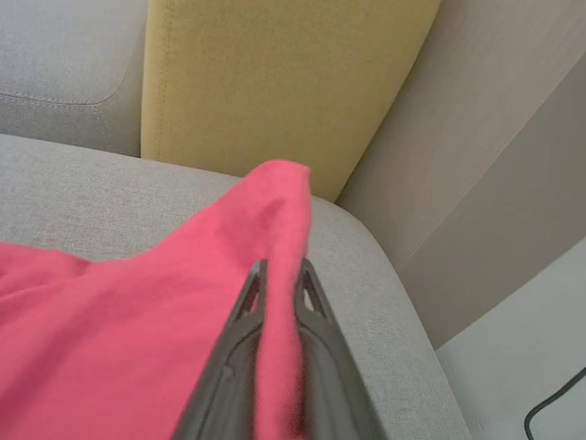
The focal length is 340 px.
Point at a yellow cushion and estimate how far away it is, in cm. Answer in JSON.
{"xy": [284, 44], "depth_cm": 35.3}
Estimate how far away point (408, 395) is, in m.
0.24
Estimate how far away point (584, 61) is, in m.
0.26
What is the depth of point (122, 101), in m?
0.49
